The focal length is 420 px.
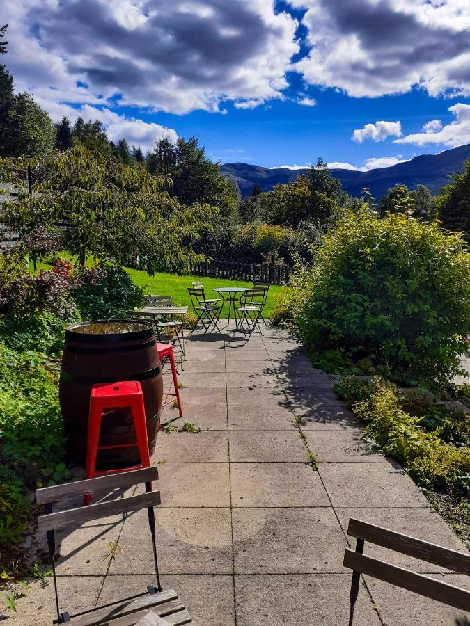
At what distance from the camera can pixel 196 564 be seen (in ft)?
8.53

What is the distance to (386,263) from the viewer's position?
23.4 feet

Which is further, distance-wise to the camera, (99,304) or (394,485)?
(99,304)

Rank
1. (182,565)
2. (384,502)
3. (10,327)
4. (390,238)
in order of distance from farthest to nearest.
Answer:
1. (390,238)
2. (10,327)
3. (384,502)
4. (182,565)

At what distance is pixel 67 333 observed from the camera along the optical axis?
359cm

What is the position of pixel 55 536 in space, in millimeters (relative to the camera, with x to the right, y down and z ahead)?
(-1222, 1522, 2830)

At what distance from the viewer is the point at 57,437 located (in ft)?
12.3

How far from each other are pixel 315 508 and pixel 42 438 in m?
2.40

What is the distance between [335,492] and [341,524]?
0.43 m

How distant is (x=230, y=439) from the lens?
436 cm

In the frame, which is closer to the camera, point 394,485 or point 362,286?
point 394,485

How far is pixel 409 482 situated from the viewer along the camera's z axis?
362 centimetres

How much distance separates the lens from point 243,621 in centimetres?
221

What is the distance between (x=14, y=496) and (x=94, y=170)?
6.89m

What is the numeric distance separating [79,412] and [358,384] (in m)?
3.79

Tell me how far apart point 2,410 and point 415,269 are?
6.02m

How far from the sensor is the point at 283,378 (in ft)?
21.1

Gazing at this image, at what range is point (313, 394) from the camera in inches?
229

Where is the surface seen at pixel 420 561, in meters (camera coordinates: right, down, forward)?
(1.20, 1.61, 2.69)

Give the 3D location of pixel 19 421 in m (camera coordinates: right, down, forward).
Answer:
(-1.95, 0.98, 3.77)

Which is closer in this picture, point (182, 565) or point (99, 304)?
point (182, 565)

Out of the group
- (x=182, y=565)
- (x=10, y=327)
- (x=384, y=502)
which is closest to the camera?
(x=182, y=565)

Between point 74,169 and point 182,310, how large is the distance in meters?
3.54
